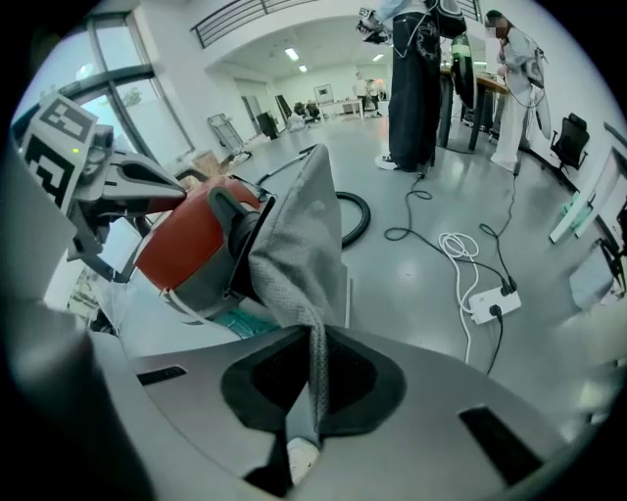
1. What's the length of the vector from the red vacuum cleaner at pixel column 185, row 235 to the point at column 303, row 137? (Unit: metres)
3.032 m
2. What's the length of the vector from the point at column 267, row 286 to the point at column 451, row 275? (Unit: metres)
0.582 m
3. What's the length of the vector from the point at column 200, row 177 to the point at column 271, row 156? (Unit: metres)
2.223 m
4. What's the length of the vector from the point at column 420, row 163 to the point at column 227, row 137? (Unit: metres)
3.607 m
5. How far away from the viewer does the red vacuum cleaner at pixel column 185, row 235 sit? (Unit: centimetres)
12.9 cm
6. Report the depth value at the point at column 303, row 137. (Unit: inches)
90.9 in
